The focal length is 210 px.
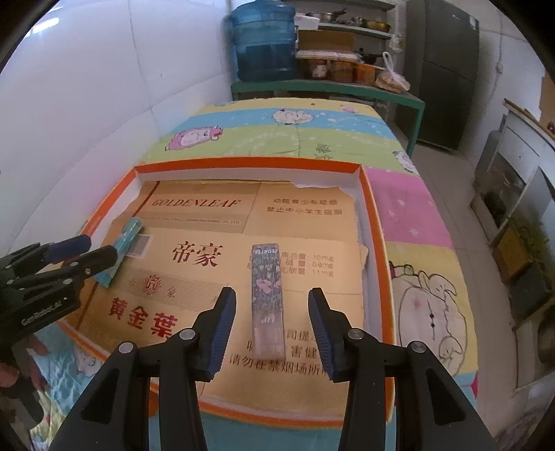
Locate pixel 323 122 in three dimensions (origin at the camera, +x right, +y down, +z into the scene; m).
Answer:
(0.098, -0.228, 0.373)

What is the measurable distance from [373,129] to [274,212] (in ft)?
1.039

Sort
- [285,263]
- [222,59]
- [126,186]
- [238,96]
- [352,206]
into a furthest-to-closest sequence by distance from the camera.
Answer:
[238,96]
[222,59]
[126,186]
[352,206]
[285,263]

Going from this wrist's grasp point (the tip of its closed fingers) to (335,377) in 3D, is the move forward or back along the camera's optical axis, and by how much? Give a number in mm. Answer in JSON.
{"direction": "back", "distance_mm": 66}

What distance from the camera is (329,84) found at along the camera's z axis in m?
0.650

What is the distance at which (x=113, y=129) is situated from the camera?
0.273 meters

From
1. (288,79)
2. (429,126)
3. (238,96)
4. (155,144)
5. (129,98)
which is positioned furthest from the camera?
(429,126)

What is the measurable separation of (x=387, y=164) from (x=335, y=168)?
115mm

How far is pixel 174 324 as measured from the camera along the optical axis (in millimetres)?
141

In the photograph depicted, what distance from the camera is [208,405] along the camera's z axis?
87 millimetres

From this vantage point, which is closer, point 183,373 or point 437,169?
point 183,373

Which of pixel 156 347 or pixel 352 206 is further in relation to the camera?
pixel 352 206

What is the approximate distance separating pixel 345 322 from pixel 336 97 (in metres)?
1.537

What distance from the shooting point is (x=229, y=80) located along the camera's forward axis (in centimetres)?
68.8

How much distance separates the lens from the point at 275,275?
0.458 feet

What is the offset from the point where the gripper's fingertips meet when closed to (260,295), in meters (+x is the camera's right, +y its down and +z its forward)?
(-0.009, 0.001, 0.004)

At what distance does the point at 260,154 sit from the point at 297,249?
0.587 feet

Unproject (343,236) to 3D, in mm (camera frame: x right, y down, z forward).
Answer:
(61, -1, 180)

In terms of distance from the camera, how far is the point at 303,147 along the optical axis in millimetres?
302

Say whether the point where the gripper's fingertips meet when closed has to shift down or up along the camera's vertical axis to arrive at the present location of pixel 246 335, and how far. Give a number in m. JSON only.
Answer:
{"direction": "down", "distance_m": 0.031}

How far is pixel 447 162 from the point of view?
4.144 ft

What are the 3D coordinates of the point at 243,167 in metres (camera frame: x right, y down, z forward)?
(-0.034, -0.080, 0.233)

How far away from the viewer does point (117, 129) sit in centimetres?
28.1

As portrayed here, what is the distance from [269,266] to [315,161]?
0.431 feet

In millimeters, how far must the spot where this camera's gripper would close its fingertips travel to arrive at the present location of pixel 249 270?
43

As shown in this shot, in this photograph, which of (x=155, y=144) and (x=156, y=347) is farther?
(x=155, y=144)
